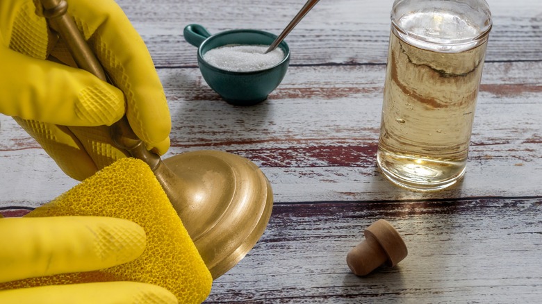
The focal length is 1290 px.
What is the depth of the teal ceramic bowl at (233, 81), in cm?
89.3
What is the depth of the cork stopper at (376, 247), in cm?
75.6
